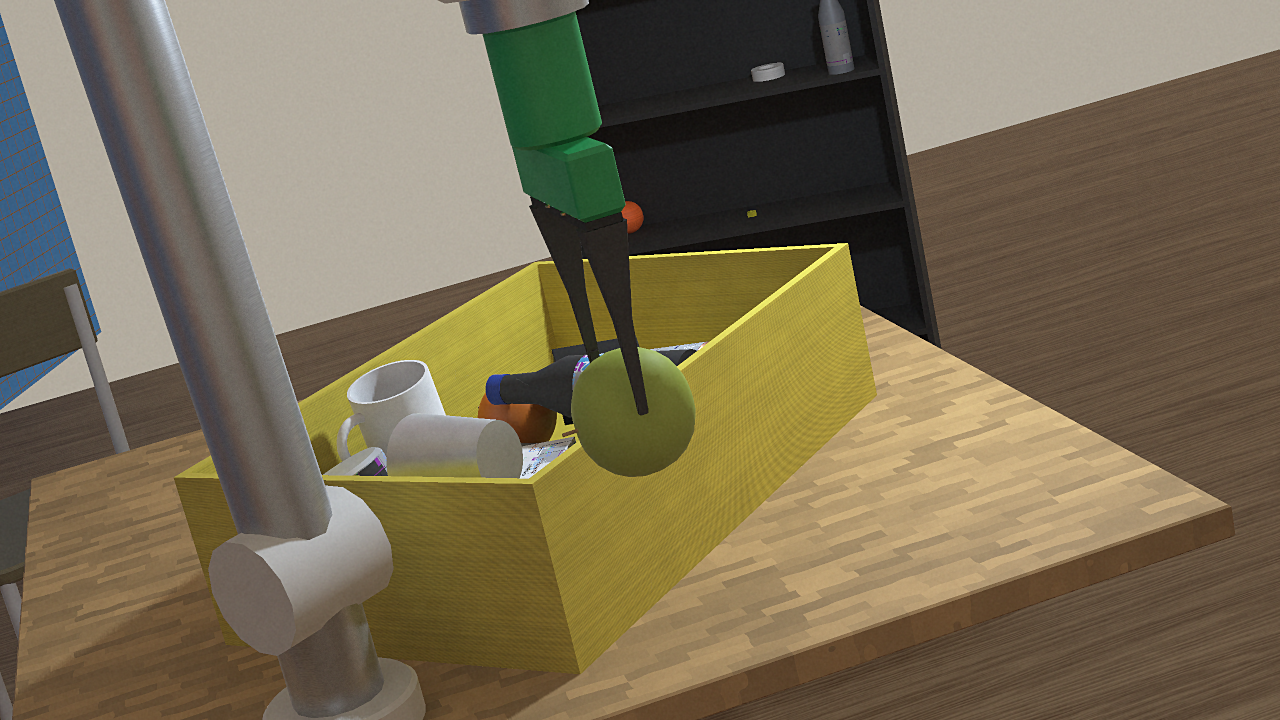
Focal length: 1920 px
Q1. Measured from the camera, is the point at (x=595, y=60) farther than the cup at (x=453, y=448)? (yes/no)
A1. yes

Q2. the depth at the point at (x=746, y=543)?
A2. 1.74m

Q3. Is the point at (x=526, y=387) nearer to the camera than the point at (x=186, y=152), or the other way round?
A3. the point at (x=186, y=152)

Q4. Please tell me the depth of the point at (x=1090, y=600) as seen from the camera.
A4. 3.36m

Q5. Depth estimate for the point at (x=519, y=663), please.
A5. 1.59m

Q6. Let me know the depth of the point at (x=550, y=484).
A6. 1.53m

